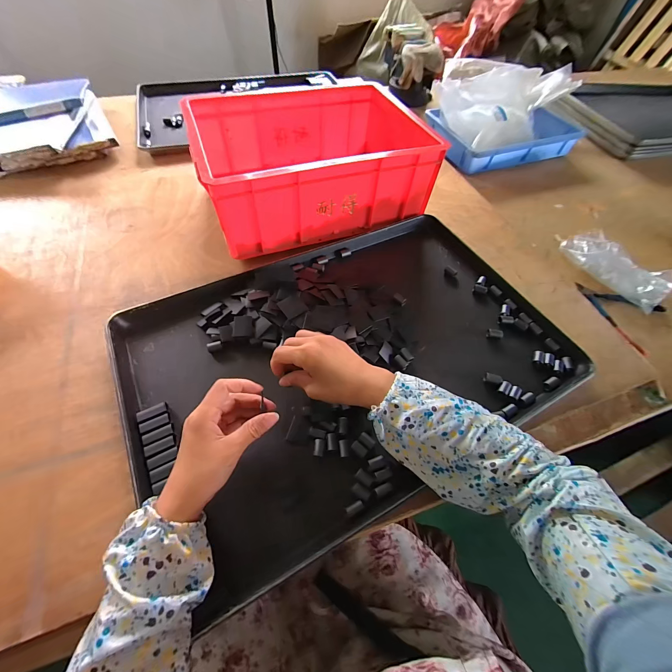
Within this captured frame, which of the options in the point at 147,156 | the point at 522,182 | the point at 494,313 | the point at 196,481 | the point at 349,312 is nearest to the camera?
the point at 196,481

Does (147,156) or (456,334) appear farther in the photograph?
(147,156)

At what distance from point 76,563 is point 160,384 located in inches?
7.72

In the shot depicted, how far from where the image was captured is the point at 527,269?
1.892 ft

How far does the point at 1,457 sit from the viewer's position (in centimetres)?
34.9

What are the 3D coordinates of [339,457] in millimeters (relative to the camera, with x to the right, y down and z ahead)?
(4, 144, 357)

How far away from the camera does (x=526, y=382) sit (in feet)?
1.431

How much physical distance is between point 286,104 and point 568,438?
77.5cm

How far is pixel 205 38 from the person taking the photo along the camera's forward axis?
2.035 meters

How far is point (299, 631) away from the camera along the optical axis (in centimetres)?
45.4

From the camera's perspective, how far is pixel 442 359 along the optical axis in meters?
0.459

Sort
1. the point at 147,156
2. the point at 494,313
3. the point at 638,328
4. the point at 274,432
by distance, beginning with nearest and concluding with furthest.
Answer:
the point at 274,432 → the point at 494,313 → the point at 638,328 → the point at 147,156

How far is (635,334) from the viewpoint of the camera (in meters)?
0.569

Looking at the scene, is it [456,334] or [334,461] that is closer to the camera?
[334,461]

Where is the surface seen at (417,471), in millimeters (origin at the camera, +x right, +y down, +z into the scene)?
(91, 152, 337)

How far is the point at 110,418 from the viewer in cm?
38.3

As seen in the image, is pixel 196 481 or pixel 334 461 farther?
pixel 334 461

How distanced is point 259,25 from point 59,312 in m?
2.312

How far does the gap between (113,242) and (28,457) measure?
379 millimetres

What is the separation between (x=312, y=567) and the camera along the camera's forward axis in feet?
1.681

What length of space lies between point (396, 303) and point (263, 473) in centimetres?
31.7

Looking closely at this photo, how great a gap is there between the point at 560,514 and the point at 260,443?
311 millimetres

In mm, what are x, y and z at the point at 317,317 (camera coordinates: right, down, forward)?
(-28, -28, 438)
